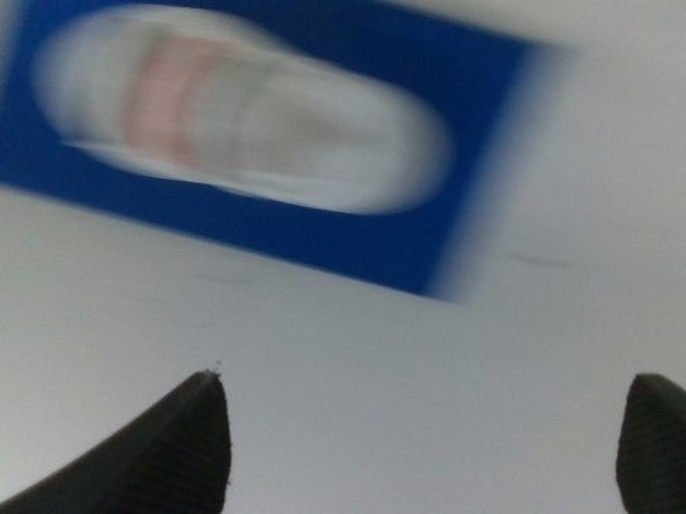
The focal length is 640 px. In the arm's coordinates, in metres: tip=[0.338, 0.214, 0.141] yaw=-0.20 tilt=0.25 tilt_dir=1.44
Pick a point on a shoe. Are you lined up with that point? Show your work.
Shoe: at (236, 122)
Where the gripper would land: (407, 306)
Error right in the picture ≈ -0.063 m
Error up in the picture ≈ 0.071 m
Picture right, in the arm's axes = (cos(yaw), sin(yaw)) = (cos(-0.20), sin(-0.20)) = (0.980, -0.199)
Picture up, in the arm's axes = (-sin(yaw), cos(yaw)) = (0.199, 0.980)
Move = error right * picture right + error up * picture up = -0.063 * (0.980, -0.199) + 0.071 * (0.199, 0.980) = (-0.048, 0.082) m
Target = tip + move = (0.338, 0.214) + (-0.048, 0.082) = (0.290, 0.296) m
Distance to move = sqrt((-0.048)^2 + 0.082^2) = 0.095 m
Lined up (within 0.02 m)? 0.095 >= 0.02, so no
